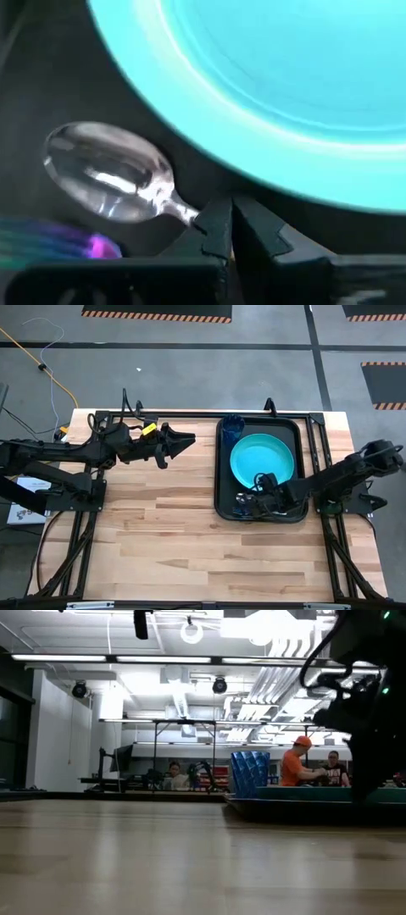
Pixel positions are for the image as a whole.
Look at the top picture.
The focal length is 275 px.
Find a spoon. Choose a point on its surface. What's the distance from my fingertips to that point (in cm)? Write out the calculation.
Where the fingertips would meet: at (233, 200), depth ≈ 10.9 cm
Spoon: at (111, 172), depth ≈ 13.4 cm
Forward = object depth − fingertip depth = 13.4 − 10.9 = 2.5 cm
Right of the fingertips ≈ -5.7 cm
Down from the fingertips ≈ -0.9 cm
Total distance = √(forward² + right² + down²) = √(2.5² + (-5.7)² + (-0.9)²) = 6.3 cm
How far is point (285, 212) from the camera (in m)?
0.126
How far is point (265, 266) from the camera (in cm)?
6.3
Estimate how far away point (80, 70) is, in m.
0.150
